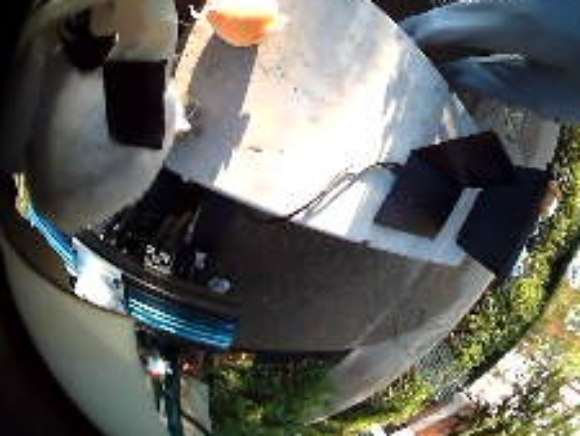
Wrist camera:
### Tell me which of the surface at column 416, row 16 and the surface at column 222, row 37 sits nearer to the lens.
The surface at column 222, row 37, by the look of it.

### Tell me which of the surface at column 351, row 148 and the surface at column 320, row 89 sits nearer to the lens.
The surface at column 320, row 89, by the look of it.

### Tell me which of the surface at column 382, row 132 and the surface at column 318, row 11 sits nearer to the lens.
The surface at column 318, row 11, by the look of it.

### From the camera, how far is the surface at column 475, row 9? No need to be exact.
Roughly 0.13 metres from the viewpoint.

